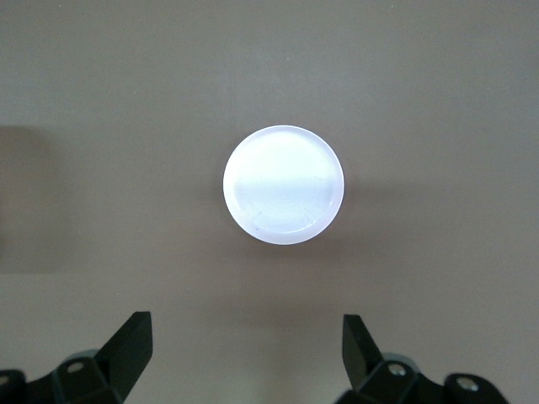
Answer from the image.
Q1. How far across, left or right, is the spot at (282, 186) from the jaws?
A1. Right: 31 millimetres

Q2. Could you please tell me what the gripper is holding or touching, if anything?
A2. The gripper doesn't appear to be holding or touching anything.

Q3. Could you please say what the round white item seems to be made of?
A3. It has a smooth look that could be plastic or ceramic, but it's too bright to tell for sure.

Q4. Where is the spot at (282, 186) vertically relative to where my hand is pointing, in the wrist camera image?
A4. Up: 45 millimetres

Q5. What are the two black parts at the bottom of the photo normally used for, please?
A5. They look like gripper fingers, which are normally used for grasping and picking up objects.

